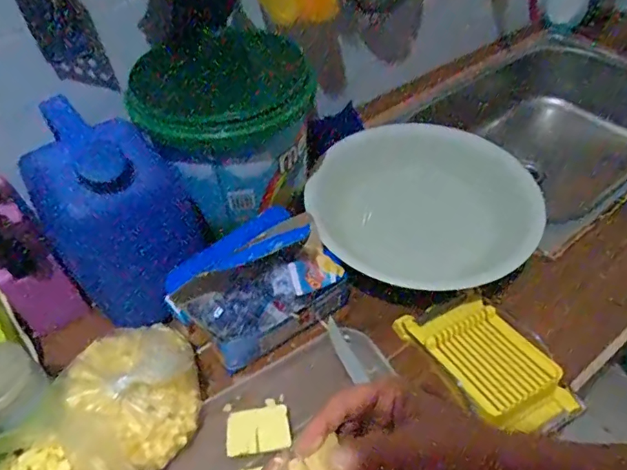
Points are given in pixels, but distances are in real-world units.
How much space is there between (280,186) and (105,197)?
0.211 meters

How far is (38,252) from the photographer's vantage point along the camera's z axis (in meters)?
0.552

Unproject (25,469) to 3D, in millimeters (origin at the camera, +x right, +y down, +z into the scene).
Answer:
(-277, 225, 448)

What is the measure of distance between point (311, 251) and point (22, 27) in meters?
0.416

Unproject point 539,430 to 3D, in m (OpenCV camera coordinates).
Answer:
(0.247, 0.214, 0.511)

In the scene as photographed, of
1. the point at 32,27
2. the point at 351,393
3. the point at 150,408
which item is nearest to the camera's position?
the point at 351,393

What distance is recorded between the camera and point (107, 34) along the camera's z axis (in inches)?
22.67

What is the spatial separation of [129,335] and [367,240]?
0.488 meters

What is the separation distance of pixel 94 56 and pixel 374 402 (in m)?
0.531

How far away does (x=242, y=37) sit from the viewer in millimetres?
640

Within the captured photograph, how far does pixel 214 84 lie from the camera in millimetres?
640

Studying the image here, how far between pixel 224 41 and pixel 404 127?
318 millimetres

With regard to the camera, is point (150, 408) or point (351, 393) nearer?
point (351, 393)

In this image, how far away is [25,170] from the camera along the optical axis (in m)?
0.530

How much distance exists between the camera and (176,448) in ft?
1.587

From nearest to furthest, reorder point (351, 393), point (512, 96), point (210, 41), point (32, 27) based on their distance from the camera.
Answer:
point (351, 393) < point (32, 27) < point (210, 41) < point (512, 96)

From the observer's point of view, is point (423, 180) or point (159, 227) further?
point (423, 180)

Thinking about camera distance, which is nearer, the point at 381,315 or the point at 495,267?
the point at 381,315

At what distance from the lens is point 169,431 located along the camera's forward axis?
1.588ft

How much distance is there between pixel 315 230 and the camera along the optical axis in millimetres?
583

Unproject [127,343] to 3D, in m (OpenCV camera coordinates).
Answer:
(-0.215, 0.125, 0.538)

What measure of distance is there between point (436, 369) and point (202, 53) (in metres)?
0.502

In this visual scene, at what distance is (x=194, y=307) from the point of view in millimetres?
525
